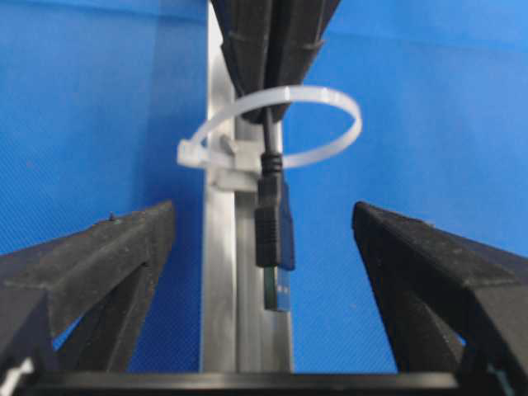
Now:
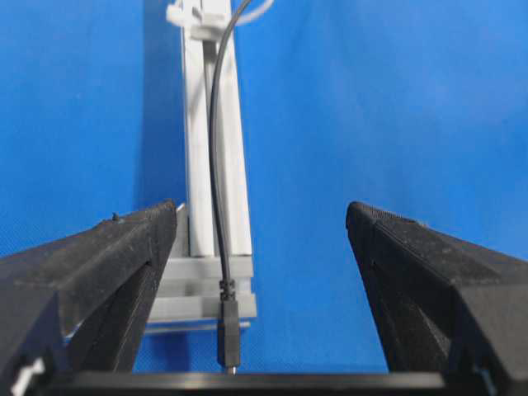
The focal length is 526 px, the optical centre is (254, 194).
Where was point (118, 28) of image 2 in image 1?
[109, 142]
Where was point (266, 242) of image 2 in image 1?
out of view
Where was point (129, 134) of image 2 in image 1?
hidden
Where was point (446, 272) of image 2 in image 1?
on the gripper
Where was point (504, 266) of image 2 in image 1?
on the gripper
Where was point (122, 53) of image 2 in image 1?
[112, 186]
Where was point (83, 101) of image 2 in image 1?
hidden
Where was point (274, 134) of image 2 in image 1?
[347, 332]
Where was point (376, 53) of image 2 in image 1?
[503, 174]
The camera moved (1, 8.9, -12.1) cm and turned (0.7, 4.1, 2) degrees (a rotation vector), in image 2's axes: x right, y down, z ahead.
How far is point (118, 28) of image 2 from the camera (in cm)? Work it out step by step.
In image 1: (109, 142)
Lens distortion: small
Without the rotation = (109, 142) rotated by (-0.7, -4.1, -2) degrees = (66, 153)
Parallax in y = 153 − 28 = 125 px
Pixels from centre = 153 − 194 = -41 px
Depth = (focal length × move down − pixels from centre × move ahead) ÷ parallax = (526 × 8.9 − (-41) × (-12.1)) ÷ 125 = (4681.4 − 496.1) ÷ 125 = 4185.3 ÷ 125 = 33.5 cm
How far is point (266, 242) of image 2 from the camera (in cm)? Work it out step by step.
In image 1: out of view, so can't triangulate
Depth ≈ 28.4 cm
